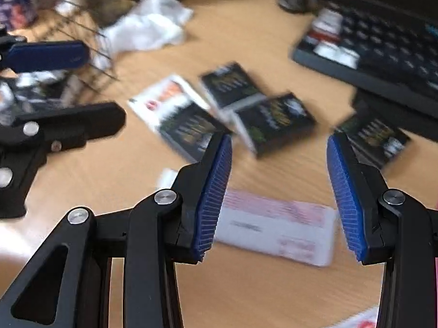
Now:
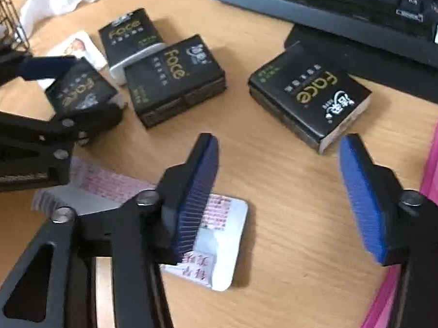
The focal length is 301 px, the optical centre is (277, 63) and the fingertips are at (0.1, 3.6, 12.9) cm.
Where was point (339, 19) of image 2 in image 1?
[390, 87]
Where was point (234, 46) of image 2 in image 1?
[314, 101]
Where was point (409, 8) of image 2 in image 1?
[436, 81]
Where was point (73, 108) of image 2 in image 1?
[195, 141]
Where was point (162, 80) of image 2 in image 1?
[274, 125]
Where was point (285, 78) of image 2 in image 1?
[357, 127]
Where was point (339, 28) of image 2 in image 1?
[389, 94]
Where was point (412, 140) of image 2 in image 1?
[435, 172]
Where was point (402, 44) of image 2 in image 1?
[431, 107]
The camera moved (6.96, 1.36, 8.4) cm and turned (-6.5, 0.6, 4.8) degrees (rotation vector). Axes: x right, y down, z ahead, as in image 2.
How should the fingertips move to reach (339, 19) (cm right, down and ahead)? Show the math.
In image 1: (390, 87)
Lens distortion: too large to triangulate
Depth by eye ~ 21.7 cm
Right of the camera ~ 4.6 cm
Down from the camera ~ -3.3 cm
Offset = (right, down, depth) - fingertips = (4.6, -3.3, 21.7) - (0.1, 3.6, 12.9) = (4.5, -6.9, 8.8) cm
If I closed now, would that point be between the fingertips? no
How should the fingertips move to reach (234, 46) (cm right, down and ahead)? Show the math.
In image 1: (314, 101)
Lens distortion: small
Without the rotation = (314, 101) rotated by (6.5, -0.6, -4.8) degrees = (312, 64)
Parallax in x = 312 - 234 = 78 px
Pixels from centre = 312 - 277 = 35 px
Depth = (focal length * move right - pixels from centre * move ahead) / parallax = (301 * 6.96 - 35 * 8.4) / 78 = (2094.96 - 294) / 78 = 1800.96 / 78 = 23.1 cm
Right of the camera = (x - centre x) * depth / focal length = (234 - 277) * 23.1 / 301 = -3.3 cm
Down from the camera = (y - centre y) * depth / focal length = (46 - 63) * 23.1 / 301 = -1.3 cm
Offset = (right, down, depth) - fingertips = (-3.3, -1.3, 23.1) - (0.1, 3.6, 12.9) = (-3.4, -4.9, 10.2) cm
If I closed now, would that point be between the fingertips? no
